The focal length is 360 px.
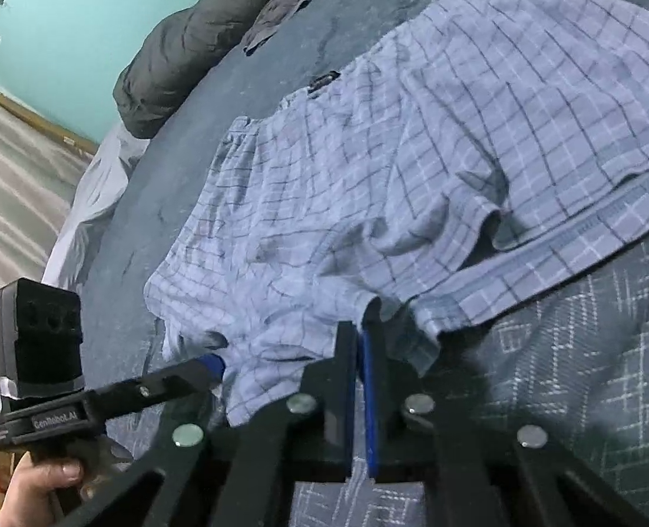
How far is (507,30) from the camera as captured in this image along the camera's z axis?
0.14m

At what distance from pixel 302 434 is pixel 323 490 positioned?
8.5cm

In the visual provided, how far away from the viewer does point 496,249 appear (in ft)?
0.40

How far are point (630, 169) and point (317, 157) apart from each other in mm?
179

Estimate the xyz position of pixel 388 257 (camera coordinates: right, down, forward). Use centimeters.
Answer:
(2.8, -0.2, 15.5)

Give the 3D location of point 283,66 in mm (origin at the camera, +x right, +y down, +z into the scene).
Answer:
(-59, -256, 421)

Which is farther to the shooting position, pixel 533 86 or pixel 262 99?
pixel 262 99

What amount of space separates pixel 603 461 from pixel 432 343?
7.5 centimetres

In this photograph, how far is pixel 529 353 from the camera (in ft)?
0.33

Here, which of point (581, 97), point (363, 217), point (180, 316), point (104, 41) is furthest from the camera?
point (104, 41)

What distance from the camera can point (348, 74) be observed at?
0.24 metres

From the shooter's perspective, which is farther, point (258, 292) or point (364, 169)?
point (258, 292)

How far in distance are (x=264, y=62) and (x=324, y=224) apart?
1.441ft

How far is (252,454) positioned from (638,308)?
0.369 feet

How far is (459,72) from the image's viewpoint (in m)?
0.16

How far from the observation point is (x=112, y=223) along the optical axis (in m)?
0.93

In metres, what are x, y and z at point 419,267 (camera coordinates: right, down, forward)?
(0.038, 0.002, 0.143)

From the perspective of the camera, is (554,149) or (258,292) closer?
(554,149)

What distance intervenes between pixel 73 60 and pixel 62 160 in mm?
569

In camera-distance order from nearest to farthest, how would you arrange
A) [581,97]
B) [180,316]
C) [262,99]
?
1. [581,97]
2. [180,316]
3. [262,99]

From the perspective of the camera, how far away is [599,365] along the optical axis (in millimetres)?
82

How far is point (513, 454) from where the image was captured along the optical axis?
0.06m

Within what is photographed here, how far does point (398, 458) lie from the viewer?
67mm
